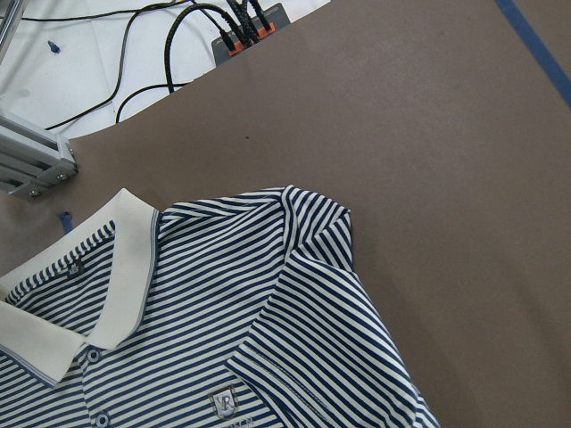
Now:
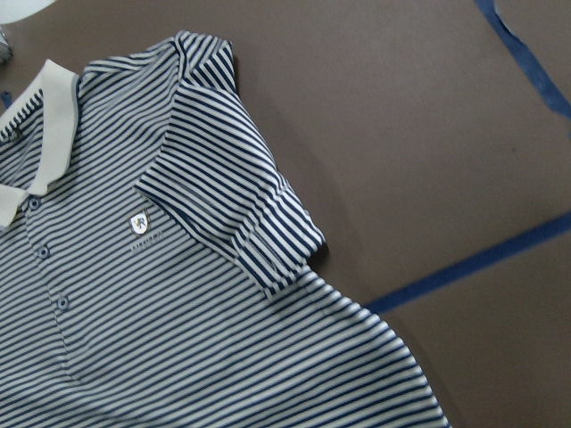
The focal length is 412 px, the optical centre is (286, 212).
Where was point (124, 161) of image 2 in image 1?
[208, 322]
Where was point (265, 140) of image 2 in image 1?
[386, 329]
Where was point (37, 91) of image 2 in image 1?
[108, 222]
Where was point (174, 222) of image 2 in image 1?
[269, 410]
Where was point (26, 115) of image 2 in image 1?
[91, 247]
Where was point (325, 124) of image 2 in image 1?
[463, 324]
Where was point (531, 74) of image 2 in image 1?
out of view
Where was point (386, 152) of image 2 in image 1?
[543, 374]
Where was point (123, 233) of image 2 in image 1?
[203, 411]
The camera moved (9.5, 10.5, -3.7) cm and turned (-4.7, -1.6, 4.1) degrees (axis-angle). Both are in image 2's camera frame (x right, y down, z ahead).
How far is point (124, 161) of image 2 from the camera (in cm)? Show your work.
In image 1: (208, 322)
Lens distortion: small
Corrected for the turn = (208, 322) rotated by (4.7, 1.6, -4.1) degrees = (228, 291)
Shift in y = 291 - 161 = 130 px
Pixels from centre = 291 - 212 = 79 px
Depth = (focal length * move down - pixels from centre * move ahead) / shift = (412 * 10.5 - 79 * (-3.7)) / 130 = (4326 - (-292.3)) / 130 = 4618.3 / 130 = 35.5 cm
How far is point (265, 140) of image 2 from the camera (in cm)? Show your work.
In image 1: (386, 329)
Lens distortion: small
Corrected for the turn = (386, 329) rotated by (4.7, 1.6, -4.1) degrees = (403, 286)
Shift in y = 286 - 140 = 146 px
Pixels from centre = 286 - 212 = 74 px
Depth = (focal length * move down - pixels from centre * move ahead) / shift = (412 * 10.5 - 74 * (-3.7)) / 146 = (4326 - (-273.8)) / 146 = 4599.8 / 146 = 31.5 cm
